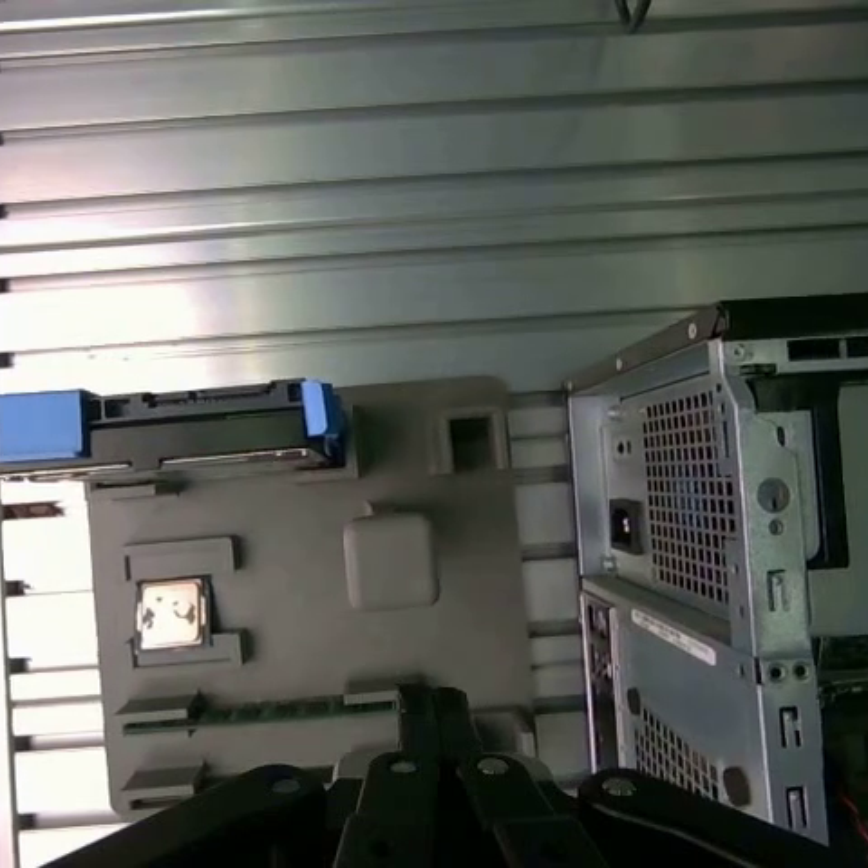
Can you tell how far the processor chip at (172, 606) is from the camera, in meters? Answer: 0.353 m
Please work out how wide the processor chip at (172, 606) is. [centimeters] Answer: 3.3 cm
